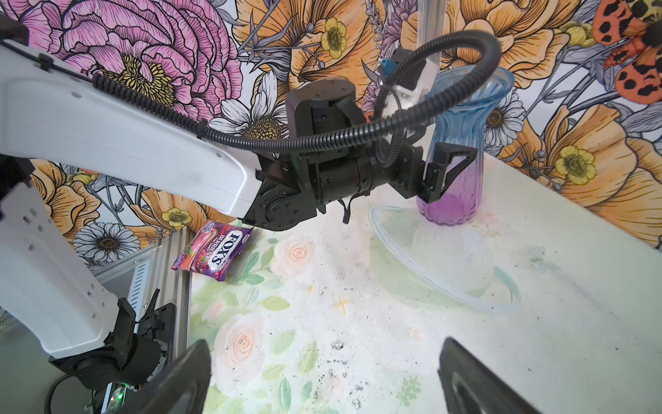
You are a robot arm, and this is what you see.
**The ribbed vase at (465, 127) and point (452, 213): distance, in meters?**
About 0.142 m.

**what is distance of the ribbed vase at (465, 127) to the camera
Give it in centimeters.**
About 30.7 cm.

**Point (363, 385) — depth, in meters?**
About 0.311 m.

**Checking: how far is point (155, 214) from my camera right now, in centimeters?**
About 57.3 cm.

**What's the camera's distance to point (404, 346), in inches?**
About 12.9 in.

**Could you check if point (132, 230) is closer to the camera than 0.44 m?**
No.

